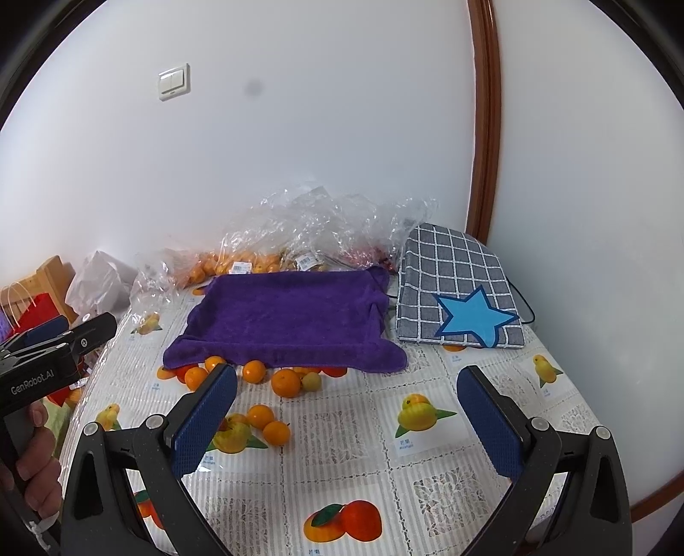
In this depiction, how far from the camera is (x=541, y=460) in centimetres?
4.6

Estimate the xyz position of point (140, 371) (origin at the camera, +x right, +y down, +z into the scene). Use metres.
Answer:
(-0.373, 0.145, 0.350)

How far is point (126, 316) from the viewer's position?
471mm

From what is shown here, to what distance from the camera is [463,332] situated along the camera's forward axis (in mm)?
404

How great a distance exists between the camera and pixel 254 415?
0.952 ft

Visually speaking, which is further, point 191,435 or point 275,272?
point 275,272

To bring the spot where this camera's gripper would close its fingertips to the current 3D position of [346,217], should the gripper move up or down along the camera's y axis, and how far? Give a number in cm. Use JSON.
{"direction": "up", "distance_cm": 19.7}

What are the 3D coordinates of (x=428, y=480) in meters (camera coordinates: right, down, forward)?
(0.094, 0.217, 0.234)

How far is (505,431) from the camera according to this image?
0.065 meters

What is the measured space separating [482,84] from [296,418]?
2.758ft

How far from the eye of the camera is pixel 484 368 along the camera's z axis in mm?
365

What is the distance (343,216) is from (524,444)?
1.796 feet

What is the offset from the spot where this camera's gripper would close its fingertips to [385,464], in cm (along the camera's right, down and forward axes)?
(4.4, 16.6, 12.8)

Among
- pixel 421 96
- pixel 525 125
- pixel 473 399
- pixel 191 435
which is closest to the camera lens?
pixel 191 435

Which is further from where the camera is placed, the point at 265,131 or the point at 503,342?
the point at 265,131

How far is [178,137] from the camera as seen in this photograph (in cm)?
48.1

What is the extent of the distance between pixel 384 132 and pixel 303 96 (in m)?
0.220

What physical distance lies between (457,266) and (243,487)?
548 millimetres

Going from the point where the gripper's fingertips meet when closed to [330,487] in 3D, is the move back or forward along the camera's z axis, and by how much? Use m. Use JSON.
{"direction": "forward", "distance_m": 0.107}

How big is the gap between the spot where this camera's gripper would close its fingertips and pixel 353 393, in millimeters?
240

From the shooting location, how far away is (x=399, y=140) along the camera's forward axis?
0.580 meters

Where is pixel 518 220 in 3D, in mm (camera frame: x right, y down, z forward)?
(431, -177, 543)

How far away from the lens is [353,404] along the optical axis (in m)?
0.332

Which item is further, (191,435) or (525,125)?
(525,125)

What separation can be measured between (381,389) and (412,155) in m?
0.566

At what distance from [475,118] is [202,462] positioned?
928 millimetres

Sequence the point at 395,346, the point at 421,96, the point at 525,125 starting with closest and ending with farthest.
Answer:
the point at 395,346 < the point at 525,125 < the point at 421,96
